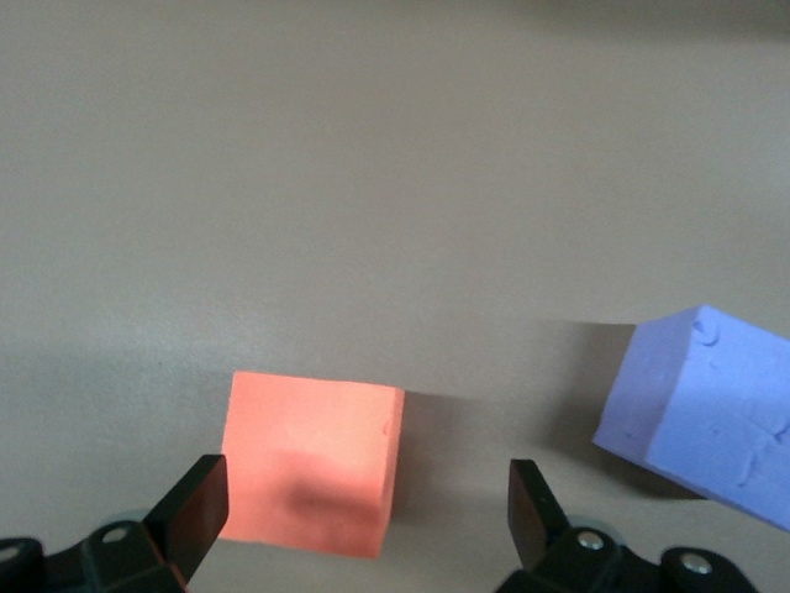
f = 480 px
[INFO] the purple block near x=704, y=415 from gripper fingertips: 0.12m.
